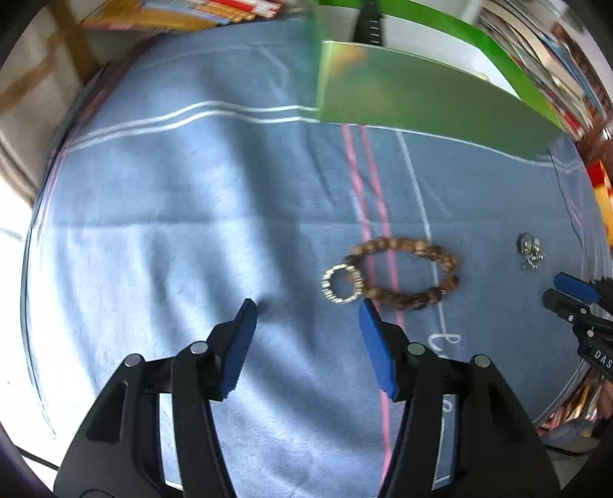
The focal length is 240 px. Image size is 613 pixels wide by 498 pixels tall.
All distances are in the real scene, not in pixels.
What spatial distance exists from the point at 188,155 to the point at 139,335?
0.432ft

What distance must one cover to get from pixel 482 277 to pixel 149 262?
23.4 cm

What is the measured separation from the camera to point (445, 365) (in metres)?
0.068

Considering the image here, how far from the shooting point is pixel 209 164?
0.148 metres

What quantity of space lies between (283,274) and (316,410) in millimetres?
85

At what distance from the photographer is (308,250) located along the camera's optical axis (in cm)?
13.8

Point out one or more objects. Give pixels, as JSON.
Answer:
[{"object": "brown bead bracelet", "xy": [398, 272]}]

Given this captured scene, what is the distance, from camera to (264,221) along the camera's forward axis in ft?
0.459

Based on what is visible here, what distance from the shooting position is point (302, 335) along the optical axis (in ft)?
0.409

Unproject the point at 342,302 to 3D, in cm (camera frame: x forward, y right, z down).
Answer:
(13.1, 2.0, 3.4)

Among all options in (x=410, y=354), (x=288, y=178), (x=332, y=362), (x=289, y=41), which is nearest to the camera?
(x=410, y=354)

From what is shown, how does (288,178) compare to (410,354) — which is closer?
(410,354)

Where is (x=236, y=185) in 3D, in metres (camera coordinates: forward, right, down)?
(0.144, -0.045, -0.037)

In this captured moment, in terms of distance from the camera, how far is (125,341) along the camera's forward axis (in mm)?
115

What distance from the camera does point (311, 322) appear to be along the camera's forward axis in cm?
12.7

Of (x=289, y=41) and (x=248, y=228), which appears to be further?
(x=289, y=41)

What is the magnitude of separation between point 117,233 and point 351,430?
21.0 cm

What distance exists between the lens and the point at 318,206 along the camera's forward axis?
0.478ft
